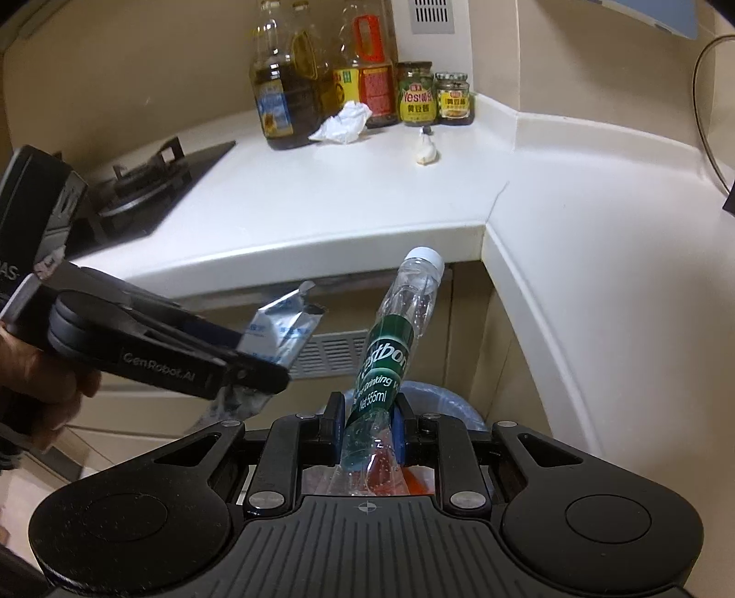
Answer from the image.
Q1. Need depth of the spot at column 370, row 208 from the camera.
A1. 31.7 centimeters

